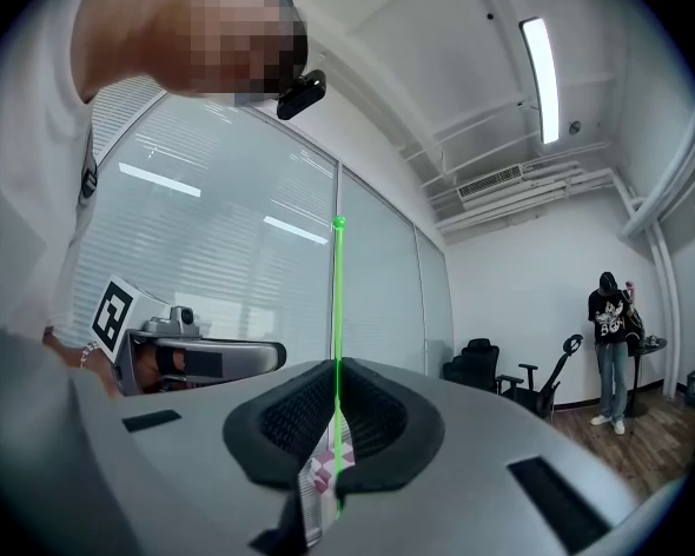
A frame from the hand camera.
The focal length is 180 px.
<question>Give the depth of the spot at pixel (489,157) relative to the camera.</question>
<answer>The depth is 1.778 m.</answer>
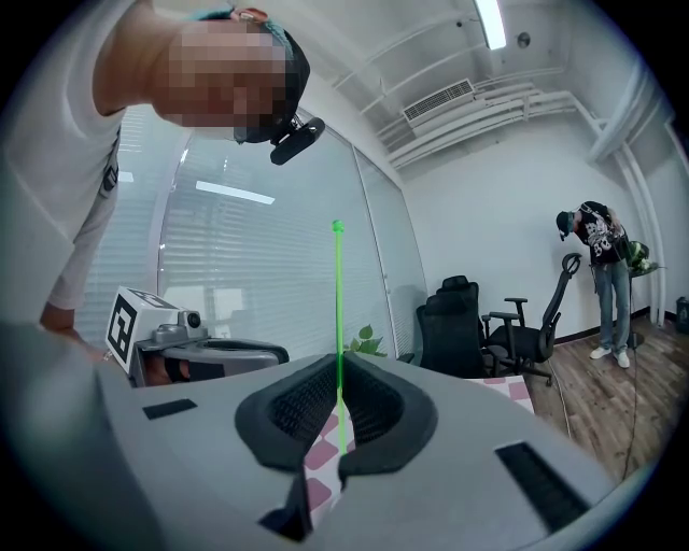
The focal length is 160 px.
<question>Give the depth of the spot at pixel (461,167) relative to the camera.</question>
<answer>The depth is 1.662 m.</answer>
